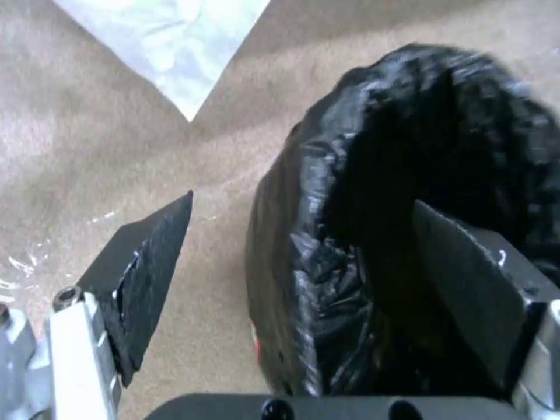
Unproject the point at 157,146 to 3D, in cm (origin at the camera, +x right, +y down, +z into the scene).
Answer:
(-17.4, -6.7, 41.0)

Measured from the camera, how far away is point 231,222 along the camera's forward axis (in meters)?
0.417

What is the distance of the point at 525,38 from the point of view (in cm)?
66.6

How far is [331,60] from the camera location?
0.515 metres

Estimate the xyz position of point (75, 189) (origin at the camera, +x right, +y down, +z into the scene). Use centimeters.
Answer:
(-26.5, -1.8, 37.0)

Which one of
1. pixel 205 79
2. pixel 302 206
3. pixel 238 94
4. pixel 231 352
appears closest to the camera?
pixel 302 206

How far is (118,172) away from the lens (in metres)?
0.388

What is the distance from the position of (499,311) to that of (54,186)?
1.493ft

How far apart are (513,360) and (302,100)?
43.9 cm

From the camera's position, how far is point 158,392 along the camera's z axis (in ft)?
1.155

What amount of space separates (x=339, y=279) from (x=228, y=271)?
166 millimetres

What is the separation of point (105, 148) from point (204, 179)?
0.136 m

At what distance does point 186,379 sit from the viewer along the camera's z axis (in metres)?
0.363

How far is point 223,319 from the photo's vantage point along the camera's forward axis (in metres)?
0.389

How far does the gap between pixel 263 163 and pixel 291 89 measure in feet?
0.378

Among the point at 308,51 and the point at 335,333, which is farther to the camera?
the point at 308,51

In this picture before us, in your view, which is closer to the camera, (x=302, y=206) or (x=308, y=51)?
(x=302, y=206)

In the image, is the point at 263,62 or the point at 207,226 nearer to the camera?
the point at 207,226

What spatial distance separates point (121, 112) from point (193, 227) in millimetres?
161

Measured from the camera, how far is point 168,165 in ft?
1.340

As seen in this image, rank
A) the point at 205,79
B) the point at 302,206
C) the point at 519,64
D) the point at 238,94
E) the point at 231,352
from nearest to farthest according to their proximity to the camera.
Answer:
the point at 302,206 < the point at 205,79 < the point at 231,352 < the point at 238,94 < the point at 519,64

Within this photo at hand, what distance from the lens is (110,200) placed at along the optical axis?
1.242ft

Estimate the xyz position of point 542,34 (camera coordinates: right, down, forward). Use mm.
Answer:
(646, -317, 685)
